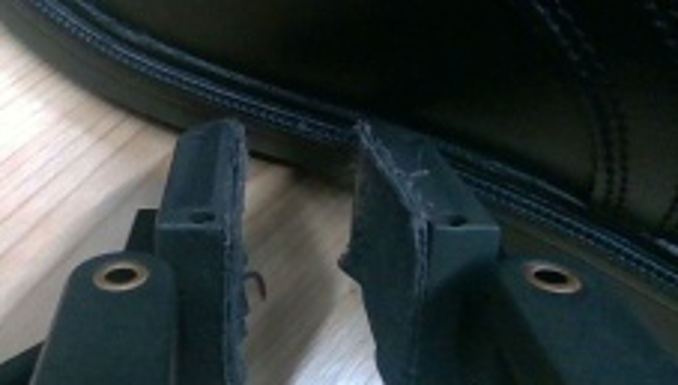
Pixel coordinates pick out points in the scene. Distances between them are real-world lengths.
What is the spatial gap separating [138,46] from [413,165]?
5.1 cm

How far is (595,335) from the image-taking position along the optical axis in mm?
67

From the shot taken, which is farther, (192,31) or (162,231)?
(192,31)

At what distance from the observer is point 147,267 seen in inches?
2.76

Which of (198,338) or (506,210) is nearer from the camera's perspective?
(198,338)

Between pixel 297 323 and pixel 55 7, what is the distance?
0.077 metres

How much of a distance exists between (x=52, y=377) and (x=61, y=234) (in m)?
0.071

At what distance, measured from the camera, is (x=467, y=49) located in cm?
10.6

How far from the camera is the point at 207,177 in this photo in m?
0.084

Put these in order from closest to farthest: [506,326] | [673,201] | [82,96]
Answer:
[506,326] → [673,201] → [82,96]

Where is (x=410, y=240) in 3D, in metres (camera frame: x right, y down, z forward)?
(0.008, 0.006, 0.080)

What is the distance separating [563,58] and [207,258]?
5.2cm

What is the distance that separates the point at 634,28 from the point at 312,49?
0.138 ft

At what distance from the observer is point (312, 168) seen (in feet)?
0.417

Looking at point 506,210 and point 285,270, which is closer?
point 506,210

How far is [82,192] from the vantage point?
4.86 inches

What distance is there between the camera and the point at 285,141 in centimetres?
11.3

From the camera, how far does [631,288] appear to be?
10.6 centimetres

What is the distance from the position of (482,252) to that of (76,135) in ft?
0.286

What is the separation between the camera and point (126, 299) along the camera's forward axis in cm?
6.5

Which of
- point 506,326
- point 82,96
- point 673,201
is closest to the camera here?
point 506,326

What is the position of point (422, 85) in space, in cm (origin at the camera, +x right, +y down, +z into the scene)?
(1.2, -1.6, 9.6)

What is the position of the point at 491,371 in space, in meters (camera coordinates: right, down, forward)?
(0.017, 0.020, 0.078)
